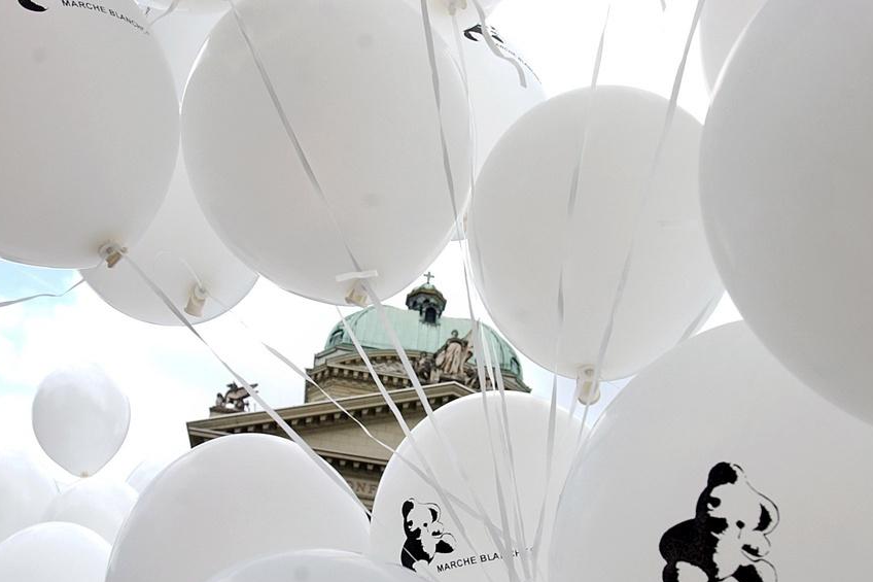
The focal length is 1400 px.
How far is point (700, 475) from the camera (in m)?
1.39
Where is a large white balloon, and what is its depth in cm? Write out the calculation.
Pixel: (595, 234)
Opposite edges: (595, 373), (597, 89)
Span in the image = √((597 − 595)² + (373 − 89)²) = 284 px
True span ≈ 31.0 cm
Depth = focal length × true span / span in the image = 1400 × 31.0 / 284 = 152.8 cm
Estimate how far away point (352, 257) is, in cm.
151.2
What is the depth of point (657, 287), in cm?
152.1
